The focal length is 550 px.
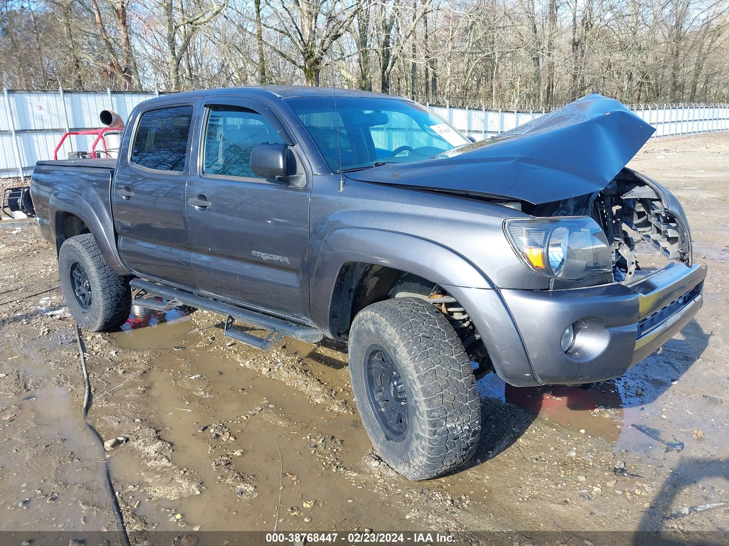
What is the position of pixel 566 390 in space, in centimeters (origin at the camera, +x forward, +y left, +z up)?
(362, -134, -78)

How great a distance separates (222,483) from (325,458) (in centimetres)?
55

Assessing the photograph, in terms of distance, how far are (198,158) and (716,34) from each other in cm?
5301

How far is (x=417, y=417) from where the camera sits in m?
2.50

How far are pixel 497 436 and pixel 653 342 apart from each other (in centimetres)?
100

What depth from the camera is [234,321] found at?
4.22 metres

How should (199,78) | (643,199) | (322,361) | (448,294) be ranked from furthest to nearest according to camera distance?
1. (199,78)
2. (322,361)
3. (643,199)
4. (448,294)

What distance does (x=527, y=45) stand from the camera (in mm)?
27281

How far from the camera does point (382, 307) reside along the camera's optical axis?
2.76 meters

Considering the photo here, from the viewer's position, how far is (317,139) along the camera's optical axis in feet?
10.3

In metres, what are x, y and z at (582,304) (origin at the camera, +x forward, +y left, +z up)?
(2.28, -0.91, -0.13)

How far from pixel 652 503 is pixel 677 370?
1.59 m

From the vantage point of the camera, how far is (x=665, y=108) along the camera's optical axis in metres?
31.9

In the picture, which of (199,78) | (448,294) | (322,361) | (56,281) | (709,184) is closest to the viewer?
(448,294)

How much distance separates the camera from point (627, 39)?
38.8m

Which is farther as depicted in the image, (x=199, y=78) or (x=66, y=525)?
(x=199, y=78)

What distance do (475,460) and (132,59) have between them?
79.1ft

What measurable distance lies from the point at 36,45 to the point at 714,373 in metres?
28.5

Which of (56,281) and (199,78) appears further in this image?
(199,78)

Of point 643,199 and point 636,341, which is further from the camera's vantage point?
point 643,199

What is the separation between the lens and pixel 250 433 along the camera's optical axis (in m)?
3.24

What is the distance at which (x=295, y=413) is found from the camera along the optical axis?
3.46m

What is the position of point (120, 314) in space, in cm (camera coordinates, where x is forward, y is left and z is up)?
(472, 211, -36)
